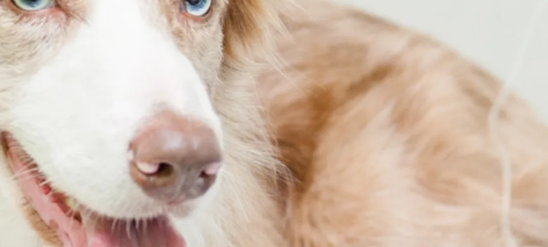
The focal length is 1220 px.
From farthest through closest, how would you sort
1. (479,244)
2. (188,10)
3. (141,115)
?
(479,244) > (188,10) > (141,115)

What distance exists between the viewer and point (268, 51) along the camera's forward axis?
1.44 m

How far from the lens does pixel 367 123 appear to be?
5.85 ft

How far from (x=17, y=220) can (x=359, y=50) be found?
804 mm

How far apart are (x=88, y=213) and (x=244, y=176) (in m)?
0.32

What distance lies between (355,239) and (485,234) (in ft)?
0.59

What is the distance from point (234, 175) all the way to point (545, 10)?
3.66 ft

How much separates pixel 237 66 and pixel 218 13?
0.12m

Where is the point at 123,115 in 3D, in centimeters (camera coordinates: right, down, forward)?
(-13, -1, 103)

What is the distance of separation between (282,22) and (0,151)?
2.10 feet

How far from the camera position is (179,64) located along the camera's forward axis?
3.63ft

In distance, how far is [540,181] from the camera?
1.81 m

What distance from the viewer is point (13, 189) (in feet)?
3.80

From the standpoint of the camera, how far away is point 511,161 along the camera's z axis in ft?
5.96

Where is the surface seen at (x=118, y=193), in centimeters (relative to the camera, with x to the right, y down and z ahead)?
(-13, 6, 103)

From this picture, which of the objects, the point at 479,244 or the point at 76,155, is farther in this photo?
the point at 479,244

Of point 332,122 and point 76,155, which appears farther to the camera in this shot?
point 332,122

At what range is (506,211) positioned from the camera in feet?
5.74

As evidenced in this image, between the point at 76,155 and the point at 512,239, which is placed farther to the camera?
the point at 512,239

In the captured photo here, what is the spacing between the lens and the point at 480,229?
1735 mm

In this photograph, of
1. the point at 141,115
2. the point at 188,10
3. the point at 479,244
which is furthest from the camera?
the point at 479,244

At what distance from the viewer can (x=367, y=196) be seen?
173 centimetres

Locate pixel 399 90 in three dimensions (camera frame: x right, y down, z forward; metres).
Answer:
(0.18, -0.05, 1.83)
